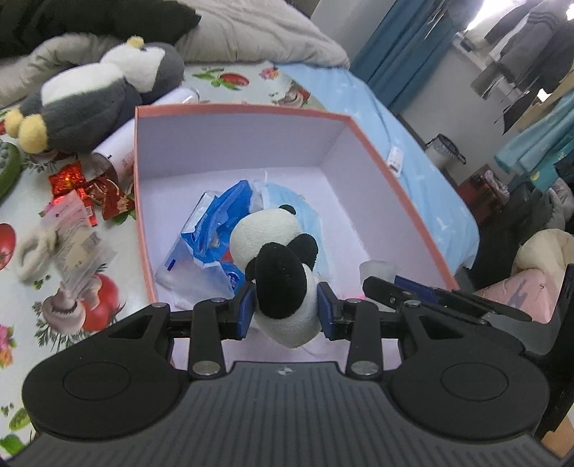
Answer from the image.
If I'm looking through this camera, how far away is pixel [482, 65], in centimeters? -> 128.9
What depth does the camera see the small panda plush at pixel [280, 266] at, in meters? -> 0.137
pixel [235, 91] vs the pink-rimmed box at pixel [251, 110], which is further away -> pixel [235, 91]
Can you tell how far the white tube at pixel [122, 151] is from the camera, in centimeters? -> 28.1
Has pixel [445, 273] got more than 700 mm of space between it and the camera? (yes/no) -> No
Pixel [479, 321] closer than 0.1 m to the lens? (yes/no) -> No
